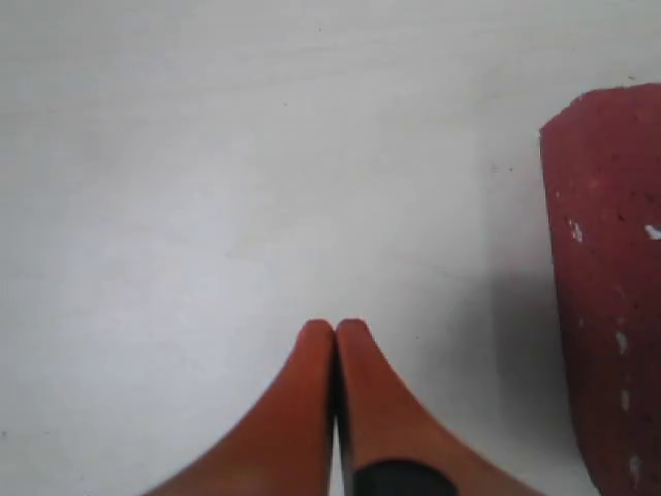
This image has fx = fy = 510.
Input: What is the distance between the camera and the point at (118,482)?
Output: ~18.0 cm.
Input: Does the point at (237,398) lie beyond 34 cm of the camera?
Output: No.
Input: Checking: how far is the point at (301,249) from my camera right now?
Output: ~18.2 cm.
Input: Let me know the depth of the point at (159,20).
Output: ~19.4 cm.
Input: i need the depth for the point at (197,288)
Output: ~18.4 cm.
Input: How far from the camera would you say the point at (67,262) is?
Output: ~18.8 cm.
Input: What is the depth value of the point at (256,144)?
Output: ~18.7 cm.
